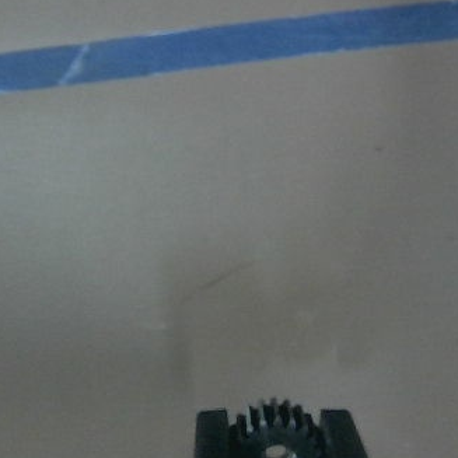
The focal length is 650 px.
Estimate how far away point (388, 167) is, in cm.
17.5
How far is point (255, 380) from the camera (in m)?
0.187
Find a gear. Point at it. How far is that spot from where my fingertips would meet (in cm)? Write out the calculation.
Where the fingertips would meet: at (272, 451), depth ≈ 16.0 cm
Gear: at (276, 440), depth ≈ 14.2 cm
Ahead = object depth - fingertip depth = 14.2 - 16.0 = -1.8 cm
Right of the fingertips ≈ -0.1 cm
Down from the fingertips ≈ -0.9 cm
Straight-line distance = √(ahead² + right² + down²) = √((-1.8)² + (-0.1)² + (-0.9)²) = 2.0 cm
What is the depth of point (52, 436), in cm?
18.9
